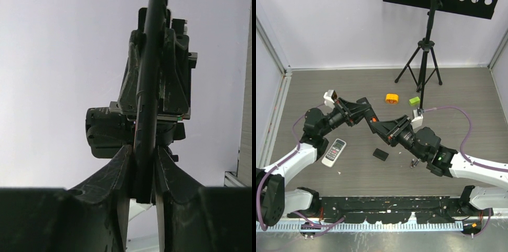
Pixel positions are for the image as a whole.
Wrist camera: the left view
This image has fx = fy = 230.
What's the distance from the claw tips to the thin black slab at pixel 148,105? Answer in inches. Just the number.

1.3

